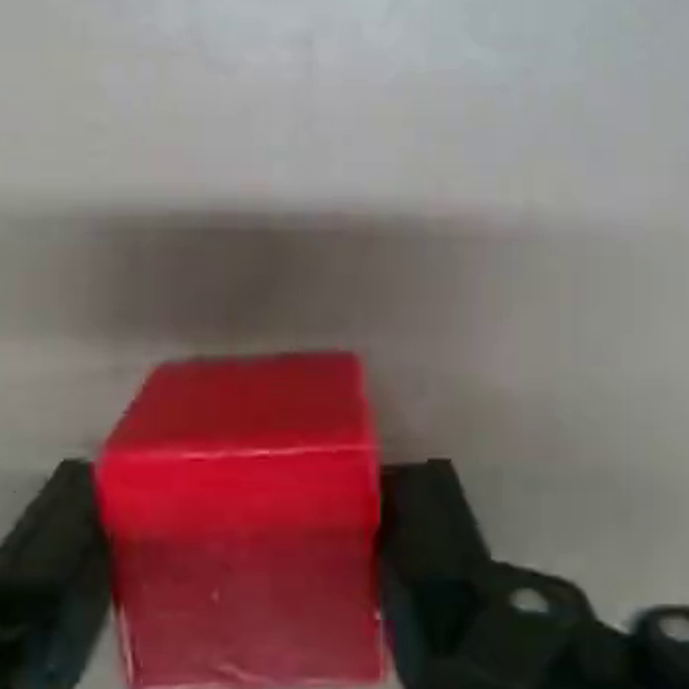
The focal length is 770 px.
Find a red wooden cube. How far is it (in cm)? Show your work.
Pixel: (240, 511)
Edge pixels: (107, 533), (379, 516)
Span in the image = sqrt((379 - 107)^2 + (533 - 516)^2) = 273 px
Real span: about 4.3 cm
Depth = focal length * real span / span in the image = 770 * 4.3 / 273 = 12.1 cm
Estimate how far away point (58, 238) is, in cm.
17.0
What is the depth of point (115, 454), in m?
0.119
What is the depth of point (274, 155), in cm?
16.7
